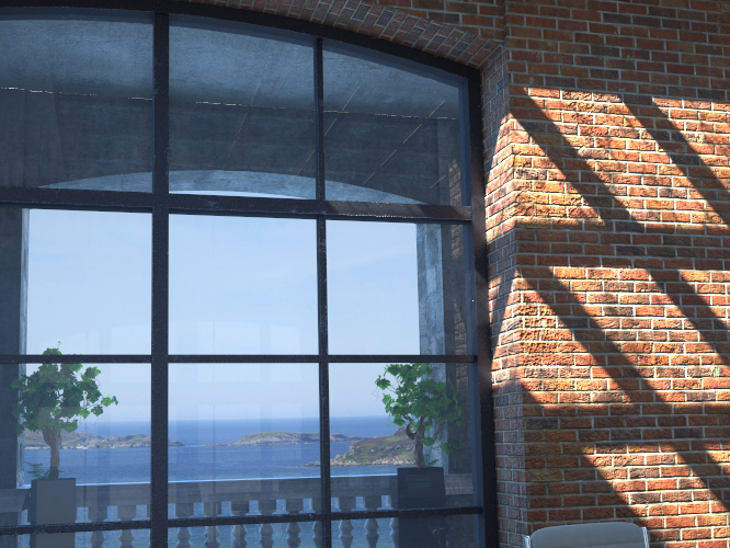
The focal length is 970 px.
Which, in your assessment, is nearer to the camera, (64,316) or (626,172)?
(64,316)

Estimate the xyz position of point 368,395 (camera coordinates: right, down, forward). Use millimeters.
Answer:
(21, 658, 5248)

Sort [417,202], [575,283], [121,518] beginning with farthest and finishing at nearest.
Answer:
[417,202]
[575,283]
[121,518]

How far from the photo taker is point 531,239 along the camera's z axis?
16.8 ft

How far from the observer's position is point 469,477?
209 inches

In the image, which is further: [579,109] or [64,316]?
[579,109]

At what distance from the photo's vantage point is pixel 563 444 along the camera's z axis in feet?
16.3

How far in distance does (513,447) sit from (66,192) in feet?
8.69

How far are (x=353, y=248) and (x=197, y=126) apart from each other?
1062mm

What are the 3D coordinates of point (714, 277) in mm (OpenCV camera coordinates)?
(1933, 22, 5369)

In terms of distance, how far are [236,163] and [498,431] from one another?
6.66ft

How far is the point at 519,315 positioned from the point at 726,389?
4.16 feet

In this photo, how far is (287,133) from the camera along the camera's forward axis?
17.7 ft

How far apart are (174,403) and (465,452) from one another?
1.60 m

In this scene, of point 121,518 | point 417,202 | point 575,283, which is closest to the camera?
point 121,518

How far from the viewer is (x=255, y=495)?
16.4ft

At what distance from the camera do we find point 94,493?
4801 mm

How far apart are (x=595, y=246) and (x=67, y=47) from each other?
9.78 feet

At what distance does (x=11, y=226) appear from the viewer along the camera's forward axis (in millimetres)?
4928

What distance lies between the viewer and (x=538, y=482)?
16.1 feet

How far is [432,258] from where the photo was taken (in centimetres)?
548

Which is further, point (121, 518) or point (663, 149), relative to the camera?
point (663, 149)

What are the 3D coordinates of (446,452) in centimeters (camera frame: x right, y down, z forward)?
(45, 98, 531)
